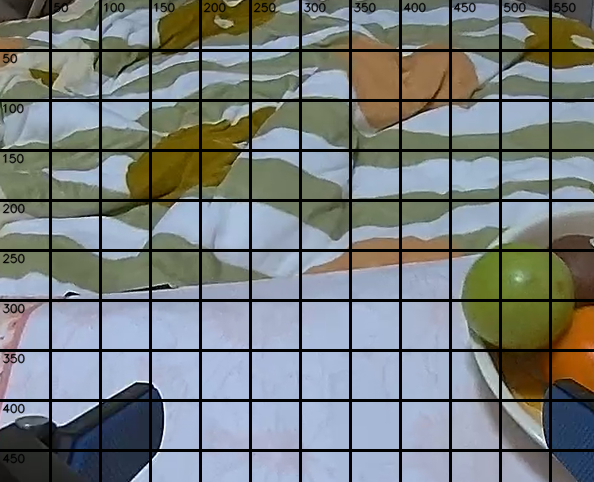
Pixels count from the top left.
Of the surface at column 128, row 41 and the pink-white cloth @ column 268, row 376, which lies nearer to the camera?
the pink-white cloth @ column 268, row 376

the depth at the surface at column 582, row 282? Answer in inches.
approx. 12.2 inches

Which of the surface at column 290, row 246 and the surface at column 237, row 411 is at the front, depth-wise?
the surface at column 237, row 411

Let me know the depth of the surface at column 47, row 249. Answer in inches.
approx. 26.5 inches

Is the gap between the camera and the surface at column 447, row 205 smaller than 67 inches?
yep

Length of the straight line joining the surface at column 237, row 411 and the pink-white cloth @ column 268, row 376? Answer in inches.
approx. 1.0 inches

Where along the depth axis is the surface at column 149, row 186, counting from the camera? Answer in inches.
approx. 29.2 inches

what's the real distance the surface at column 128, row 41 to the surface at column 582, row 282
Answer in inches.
approx. 36.8 inches

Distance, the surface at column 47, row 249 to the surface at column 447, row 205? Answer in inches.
approx. 17.8 inches

